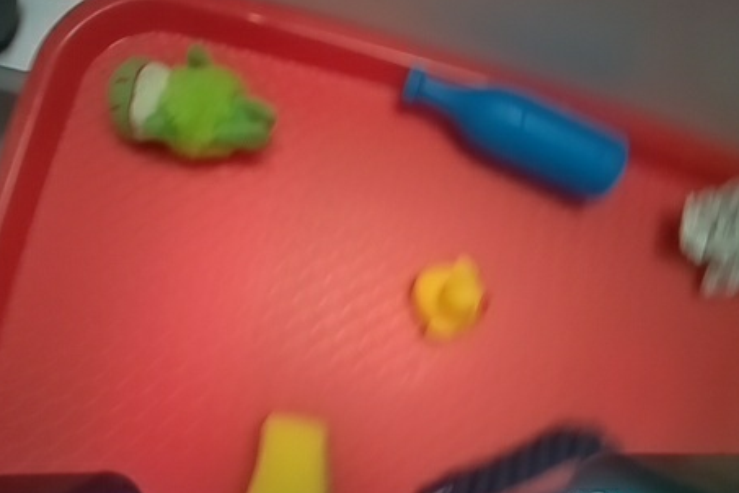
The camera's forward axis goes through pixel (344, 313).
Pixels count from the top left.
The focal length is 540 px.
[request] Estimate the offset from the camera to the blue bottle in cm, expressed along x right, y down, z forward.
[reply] (8.2, -8.5, 25.2)
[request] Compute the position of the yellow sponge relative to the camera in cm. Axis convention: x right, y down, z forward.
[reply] (-2.3, 7.1, 22.0)
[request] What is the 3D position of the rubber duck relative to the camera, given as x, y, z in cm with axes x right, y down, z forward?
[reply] (4.8, -0.8, 24.4)
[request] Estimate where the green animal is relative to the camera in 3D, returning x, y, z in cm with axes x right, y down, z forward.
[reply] (-6.8, -9.0, 23.1)
